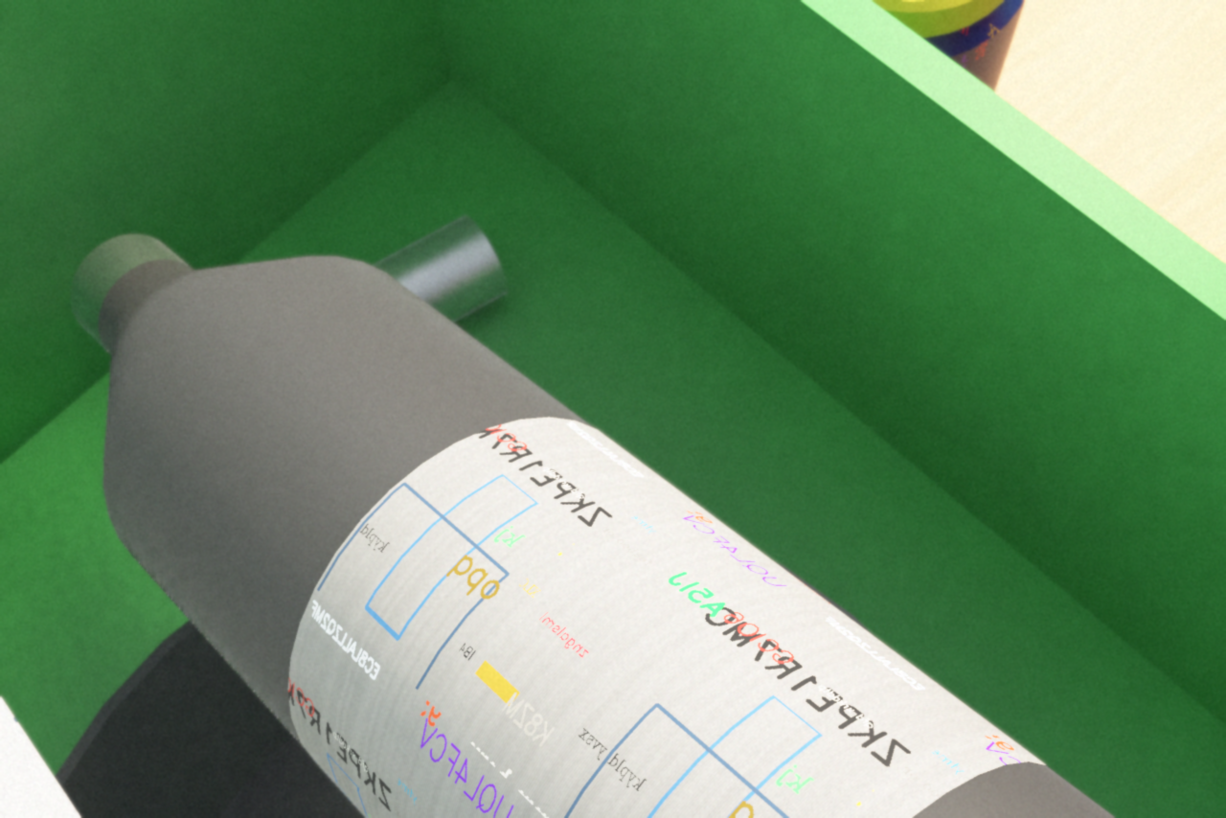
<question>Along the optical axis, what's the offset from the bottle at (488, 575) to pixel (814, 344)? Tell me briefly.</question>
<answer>Something like 200 mm.</answer>
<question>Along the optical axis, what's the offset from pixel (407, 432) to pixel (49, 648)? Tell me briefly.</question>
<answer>Something like 164 mm.</answer>
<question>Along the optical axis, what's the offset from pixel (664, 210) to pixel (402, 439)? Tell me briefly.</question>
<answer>Something like -185 mm.</answer>
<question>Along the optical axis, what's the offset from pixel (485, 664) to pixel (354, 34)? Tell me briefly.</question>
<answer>Something like 213 mm.</answer>
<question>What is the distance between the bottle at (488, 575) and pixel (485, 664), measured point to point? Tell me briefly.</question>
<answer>The distance is about 17 mm.</answer>
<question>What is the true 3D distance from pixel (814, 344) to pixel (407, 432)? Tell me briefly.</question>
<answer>Close to 199 mm.</answer>
